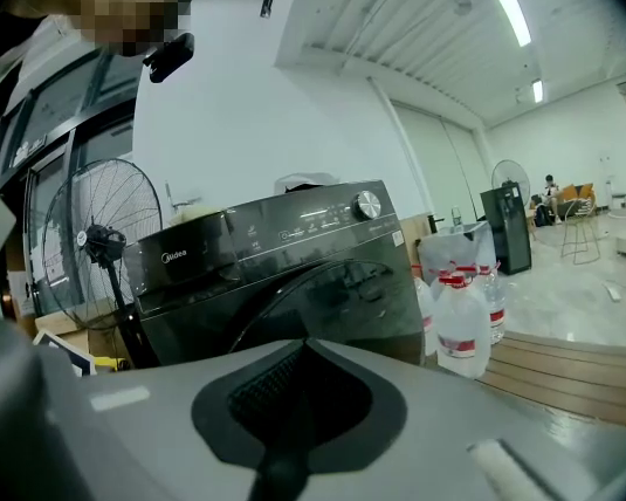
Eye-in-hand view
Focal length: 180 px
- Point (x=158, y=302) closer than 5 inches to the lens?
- no
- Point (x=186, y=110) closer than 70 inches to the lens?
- yes
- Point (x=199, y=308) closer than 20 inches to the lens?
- yes
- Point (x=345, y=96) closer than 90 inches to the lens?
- yes
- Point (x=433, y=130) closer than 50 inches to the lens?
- no
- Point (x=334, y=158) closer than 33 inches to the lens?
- no
